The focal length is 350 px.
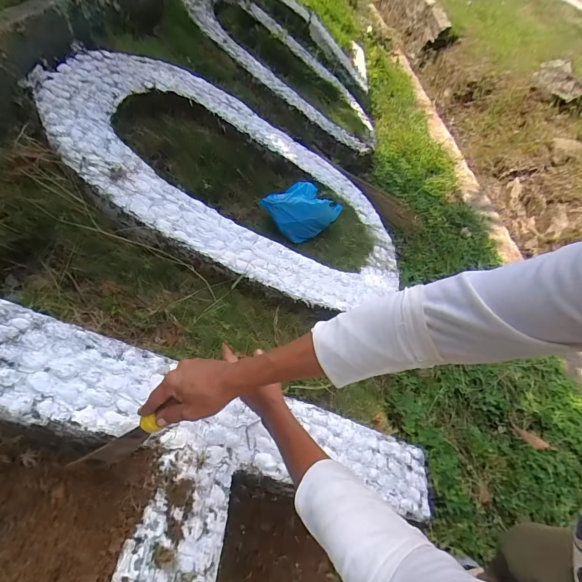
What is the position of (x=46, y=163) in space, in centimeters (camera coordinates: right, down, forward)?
(-52.5, -27.3, 74.7)

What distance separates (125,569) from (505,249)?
2006 millimetres

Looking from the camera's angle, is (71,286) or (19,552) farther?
(71,286)

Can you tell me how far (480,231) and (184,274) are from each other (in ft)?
5.75

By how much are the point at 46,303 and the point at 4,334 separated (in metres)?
0.16

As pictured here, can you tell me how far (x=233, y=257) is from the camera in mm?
886

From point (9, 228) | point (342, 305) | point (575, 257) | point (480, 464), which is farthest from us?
point (480, 464)

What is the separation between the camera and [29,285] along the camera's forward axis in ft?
2.32

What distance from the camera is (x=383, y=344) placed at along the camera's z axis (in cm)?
33.5

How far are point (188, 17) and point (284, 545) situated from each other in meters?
1.86

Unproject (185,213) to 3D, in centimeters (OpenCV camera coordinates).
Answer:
(-26.3, -19.4, 86.7)

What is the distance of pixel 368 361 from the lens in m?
0.35

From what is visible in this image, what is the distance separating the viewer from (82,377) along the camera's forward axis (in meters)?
0.57

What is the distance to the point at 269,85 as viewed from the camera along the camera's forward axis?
5.034ft

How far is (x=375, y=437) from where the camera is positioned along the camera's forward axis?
0.86 m

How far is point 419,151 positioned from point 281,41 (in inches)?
44.25

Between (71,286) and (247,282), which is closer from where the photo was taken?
(71,286)

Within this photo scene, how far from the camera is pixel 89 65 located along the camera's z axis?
964mm

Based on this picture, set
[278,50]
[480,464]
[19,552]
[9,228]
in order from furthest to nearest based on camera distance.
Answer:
1. [278,50]
2. [480,464]
3. [9,228]
4. [19,552]

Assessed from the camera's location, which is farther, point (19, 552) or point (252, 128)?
point (252, 128)

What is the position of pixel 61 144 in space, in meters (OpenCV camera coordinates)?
(-0.516, -0.329, 0.783)

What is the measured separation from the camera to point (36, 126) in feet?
2.68

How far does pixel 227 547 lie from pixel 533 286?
70.3 centimetres
